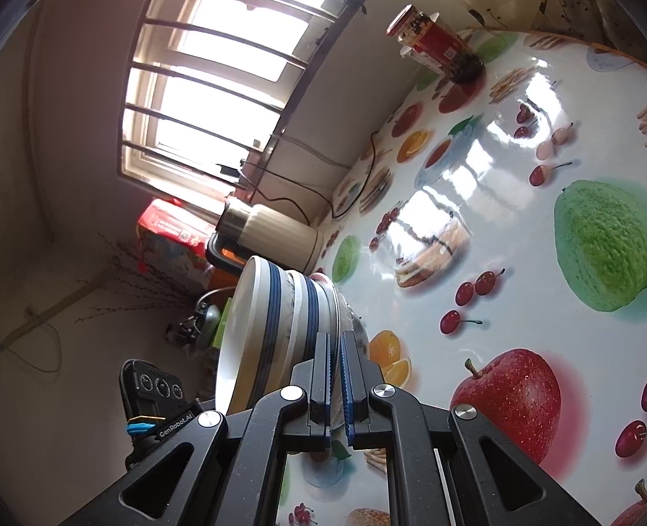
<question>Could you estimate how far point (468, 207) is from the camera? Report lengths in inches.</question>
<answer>8.5 in.</answer>
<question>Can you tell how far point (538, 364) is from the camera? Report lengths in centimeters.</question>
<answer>10.6 cm.</answer>
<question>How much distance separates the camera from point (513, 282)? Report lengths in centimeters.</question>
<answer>14.6 cm.</answer>
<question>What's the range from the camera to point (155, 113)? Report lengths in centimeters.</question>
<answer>57.8 cm.</answer>
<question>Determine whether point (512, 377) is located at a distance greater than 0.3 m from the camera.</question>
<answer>Nope.</answer>
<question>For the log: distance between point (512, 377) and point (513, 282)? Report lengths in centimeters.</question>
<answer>6.4 cm.</answer>
